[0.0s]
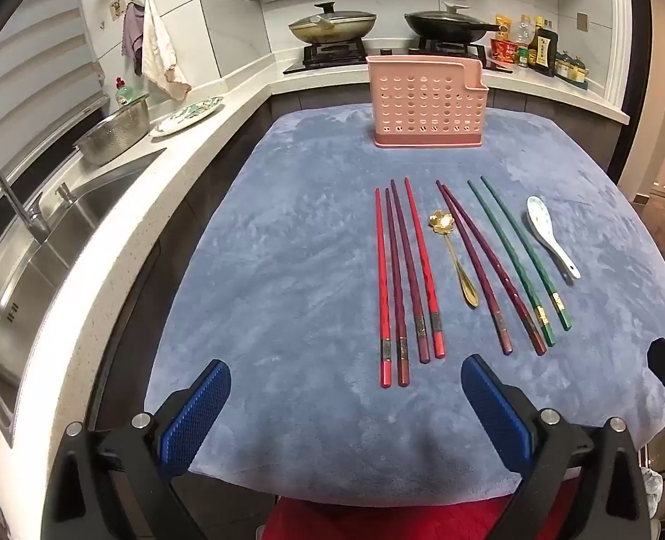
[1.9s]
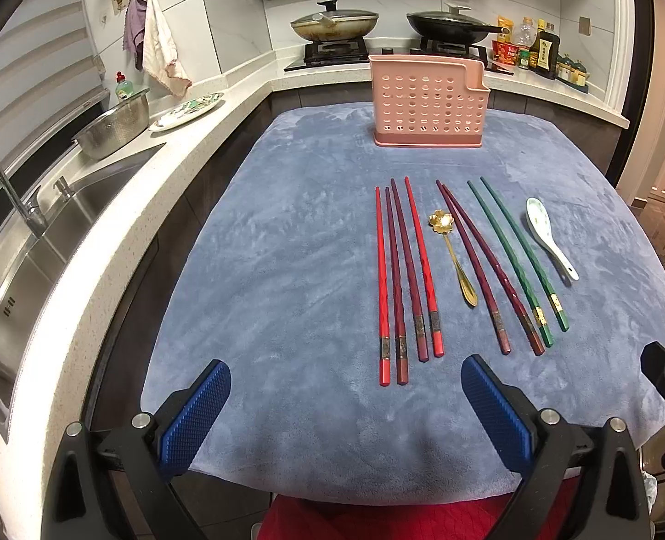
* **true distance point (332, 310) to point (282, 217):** 0.15 metres
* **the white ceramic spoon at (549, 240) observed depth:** 0.25 metres
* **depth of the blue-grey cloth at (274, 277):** 0.28 metres
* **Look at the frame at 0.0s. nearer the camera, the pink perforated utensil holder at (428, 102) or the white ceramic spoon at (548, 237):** the white ceramic spoon
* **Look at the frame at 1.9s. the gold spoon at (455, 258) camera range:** 0.27 metres
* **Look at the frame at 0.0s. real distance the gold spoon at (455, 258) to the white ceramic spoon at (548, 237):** 0.12 metres
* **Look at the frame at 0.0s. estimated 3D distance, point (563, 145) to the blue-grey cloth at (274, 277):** 0.60 metres
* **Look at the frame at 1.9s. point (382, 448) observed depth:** 0.17 metres
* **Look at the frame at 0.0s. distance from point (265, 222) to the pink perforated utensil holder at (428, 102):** 0.29 metres
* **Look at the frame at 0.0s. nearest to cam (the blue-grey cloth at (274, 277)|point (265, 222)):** the blue-grey cloth at (274, 277)
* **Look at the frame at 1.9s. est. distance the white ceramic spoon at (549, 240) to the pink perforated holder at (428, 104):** 0.26 metres
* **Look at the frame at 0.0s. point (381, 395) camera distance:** 0.20 metres
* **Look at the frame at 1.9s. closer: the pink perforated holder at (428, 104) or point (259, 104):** the pink perforated holder at (428, 104)
